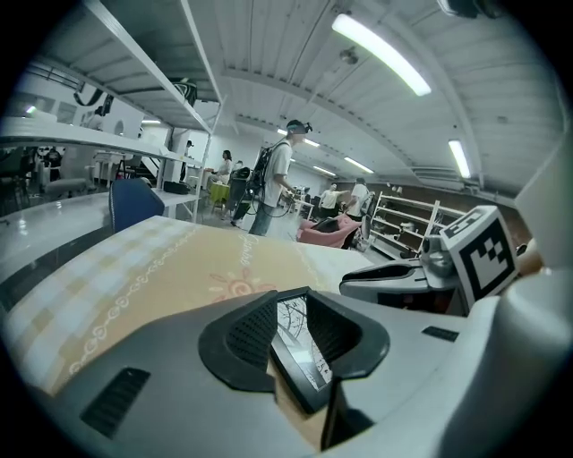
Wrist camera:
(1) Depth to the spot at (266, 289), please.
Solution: 22.1 cm
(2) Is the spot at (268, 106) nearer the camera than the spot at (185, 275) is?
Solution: No
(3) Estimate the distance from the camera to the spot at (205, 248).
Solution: 27.6 cm
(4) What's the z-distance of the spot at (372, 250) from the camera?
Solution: 395.2 cm
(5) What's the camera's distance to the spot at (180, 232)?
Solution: 29.9 cm
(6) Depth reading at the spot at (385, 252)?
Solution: 362.9 cm
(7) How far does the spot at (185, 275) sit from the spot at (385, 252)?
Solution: 470.1 cm
